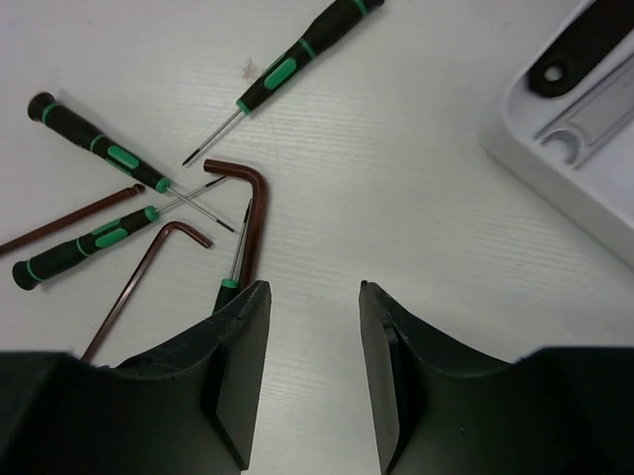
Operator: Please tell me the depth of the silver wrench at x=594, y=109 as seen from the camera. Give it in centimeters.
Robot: 19.4
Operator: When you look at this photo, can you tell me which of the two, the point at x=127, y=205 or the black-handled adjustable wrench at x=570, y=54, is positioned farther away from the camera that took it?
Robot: point at x=127, y=205
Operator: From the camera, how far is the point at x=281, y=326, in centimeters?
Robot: 23.0
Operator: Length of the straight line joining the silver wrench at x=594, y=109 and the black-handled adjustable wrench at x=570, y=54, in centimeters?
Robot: 3.0
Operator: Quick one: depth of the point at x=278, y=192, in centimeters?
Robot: 22.6
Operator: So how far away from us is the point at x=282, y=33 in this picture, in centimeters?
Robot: 22.2
